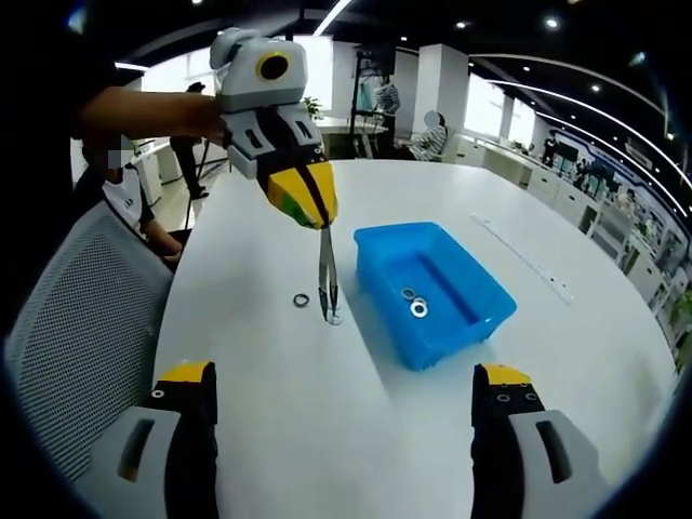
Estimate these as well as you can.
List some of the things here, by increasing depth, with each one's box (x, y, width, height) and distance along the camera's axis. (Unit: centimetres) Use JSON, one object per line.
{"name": "metal washer", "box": [410, 301, 18, 18], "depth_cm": 24.0}
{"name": "blue plastic bin", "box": [355, 223, 162, 148], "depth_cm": 24.1}
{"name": "metal washer", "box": [293, 293, 17, 15], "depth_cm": 24.6}
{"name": "green potted plant", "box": [303, 96, 18, 24], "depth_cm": 255.5}
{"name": "white cabinet", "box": [156, 145, 26, 39], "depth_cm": 270.3}

